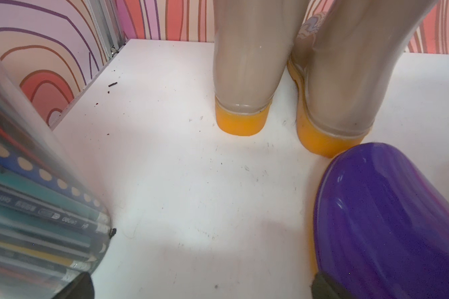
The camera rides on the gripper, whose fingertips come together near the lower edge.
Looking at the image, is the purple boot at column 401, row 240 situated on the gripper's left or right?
right

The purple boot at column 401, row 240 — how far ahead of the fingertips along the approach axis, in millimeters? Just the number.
28

